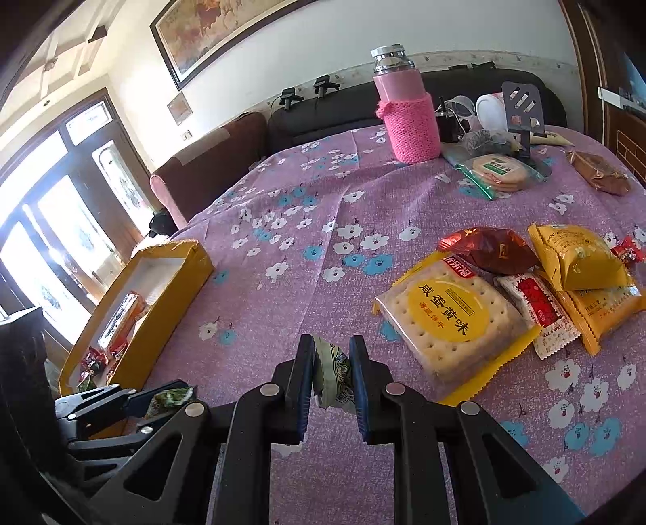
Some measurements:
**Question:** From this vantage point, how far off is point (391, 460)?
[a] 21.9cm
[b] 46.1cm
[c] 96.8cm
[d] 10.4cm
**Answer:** d

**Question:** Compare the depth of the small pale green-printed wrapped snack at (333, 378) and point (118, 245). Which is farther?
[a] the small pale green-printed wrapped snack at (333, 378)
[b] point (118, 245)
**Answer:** b

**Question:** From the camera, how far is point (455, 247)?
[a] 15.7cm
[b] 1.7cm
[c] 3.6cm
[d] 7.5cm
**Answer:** a

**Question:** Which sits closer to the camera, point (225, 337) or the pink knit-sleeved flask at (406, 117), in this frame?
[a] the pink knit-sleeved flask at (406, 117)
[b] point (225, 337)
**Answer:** b

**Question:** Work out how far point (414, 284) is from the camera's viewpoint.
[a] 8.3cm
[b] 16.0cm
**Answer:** b

